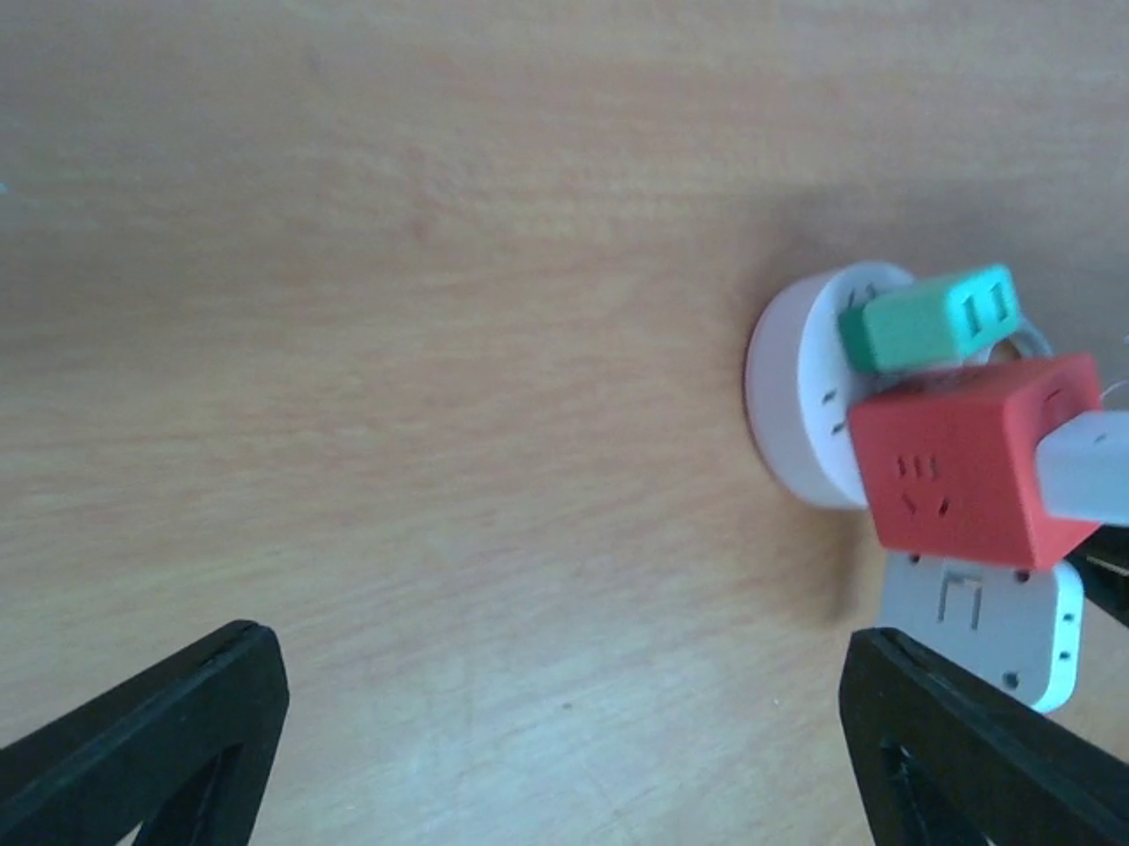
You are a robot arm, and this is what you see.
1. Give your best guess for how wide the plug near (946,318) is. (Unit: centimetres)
2.8 cm.
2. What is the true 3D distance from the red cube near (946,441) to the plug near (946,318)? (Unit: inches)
1.6 in.
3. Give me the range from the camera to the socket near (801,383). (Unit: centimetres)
25.7 cm.
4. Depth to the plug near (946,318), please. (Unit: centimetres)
23.0 cm.
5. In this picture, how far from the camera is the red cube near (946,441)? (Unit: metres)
0.230 m.
